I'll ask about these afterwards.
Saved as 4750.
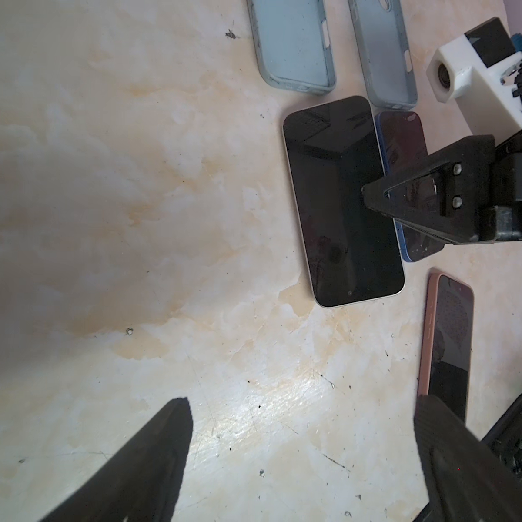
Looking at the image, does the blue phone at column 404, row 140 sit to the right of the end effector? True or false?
true
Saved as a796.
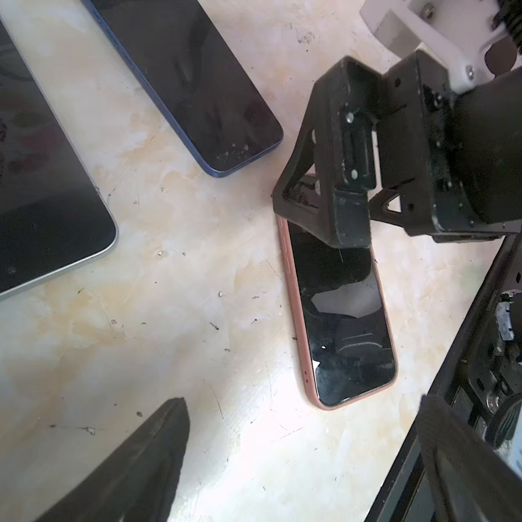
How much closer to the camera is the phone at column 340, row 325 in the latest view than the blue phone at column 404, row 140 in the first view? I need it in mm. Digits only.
112
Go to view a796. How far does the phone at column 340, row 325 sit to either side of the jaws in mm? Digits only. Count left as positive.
-27
